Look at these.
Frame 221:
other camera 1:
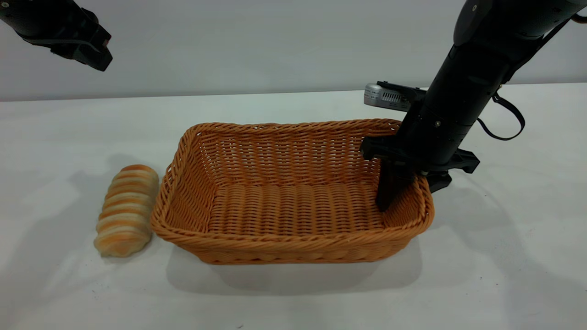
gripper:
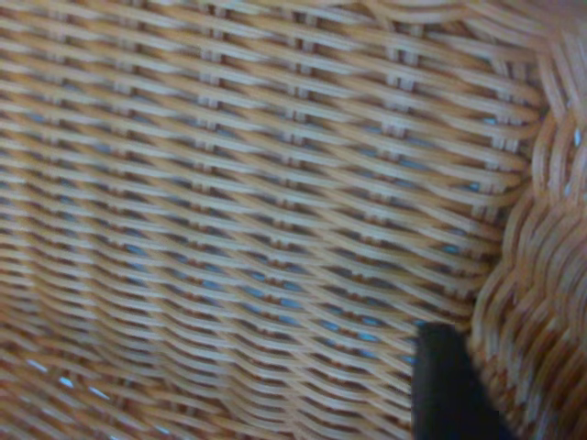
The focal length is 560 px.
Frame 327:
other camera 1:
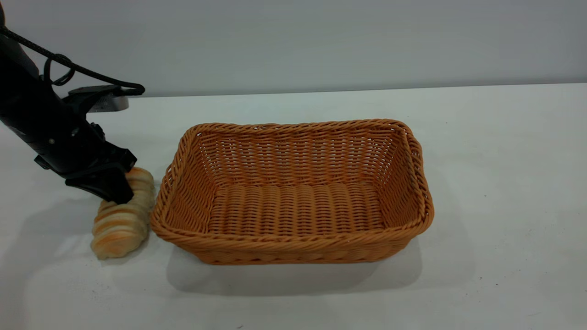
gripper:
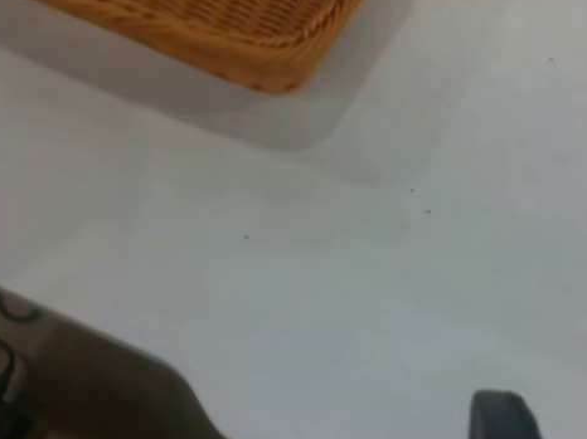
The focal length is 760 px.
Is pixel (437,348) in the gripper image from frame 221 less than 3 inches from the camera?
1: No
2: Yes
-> 1: No
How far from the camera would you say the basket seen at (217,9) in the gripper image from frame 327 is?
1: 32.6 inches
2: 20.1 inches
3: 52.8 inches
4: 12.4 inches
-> 2: 20.1 inches
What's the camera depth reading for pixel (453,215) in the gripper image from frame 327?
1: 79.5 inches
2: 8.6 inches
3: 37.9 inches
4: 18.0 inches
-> 4: 18.0 inches
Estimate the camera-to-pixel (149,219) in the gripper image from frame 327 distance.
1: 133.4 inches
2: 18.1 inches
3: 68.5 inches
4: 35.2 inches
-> 2: 18.1 inches
